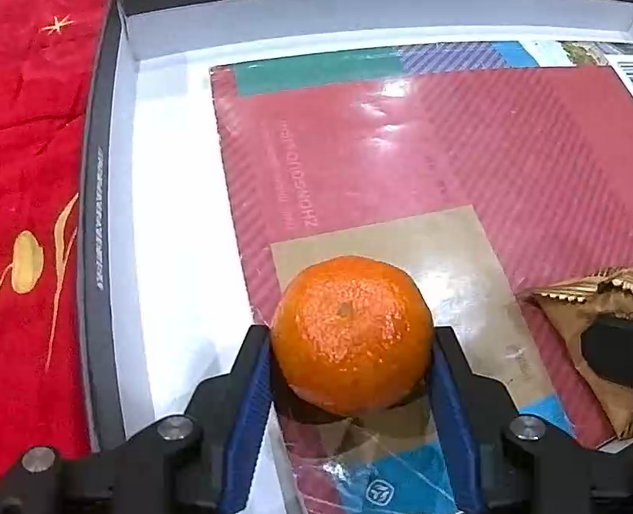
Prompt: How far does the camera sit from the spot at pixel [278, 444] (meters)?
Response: 0.120 m

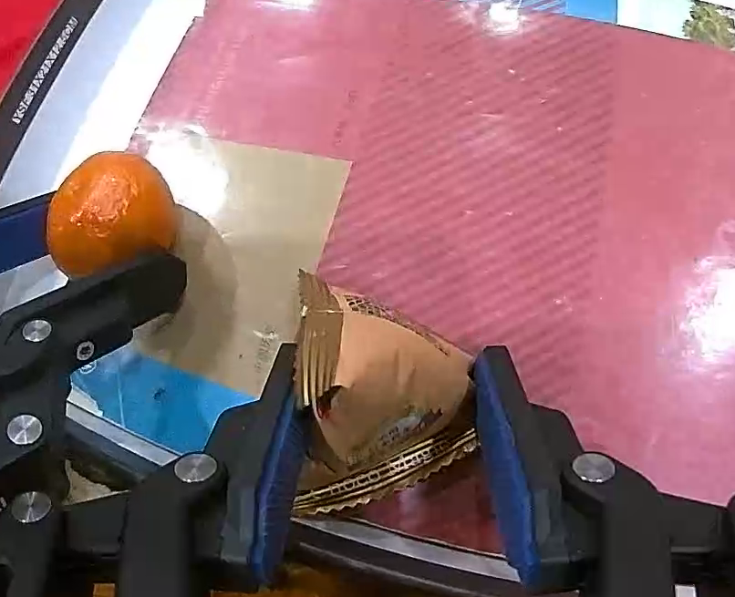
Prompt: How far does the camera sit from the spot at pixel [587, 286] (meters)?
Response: 0.136 m

